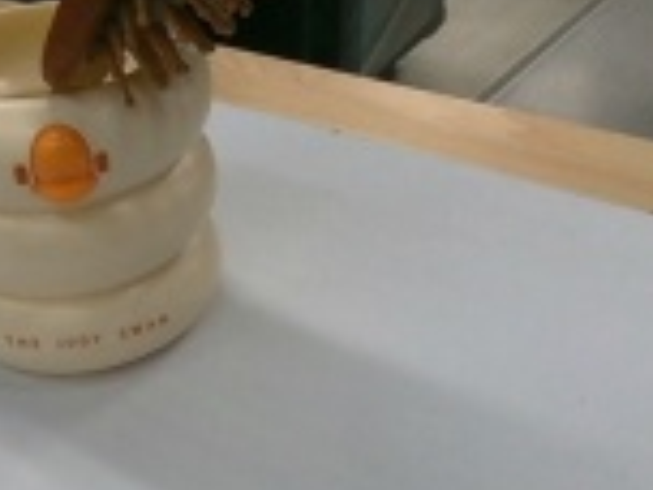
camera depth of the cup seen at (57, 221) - 271 millimeters
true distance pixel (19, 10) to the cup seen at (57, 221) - 91 millimeters
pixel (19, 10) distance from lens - 316 millimeters
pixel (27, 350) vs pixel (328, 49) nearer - pixel (27, 350)
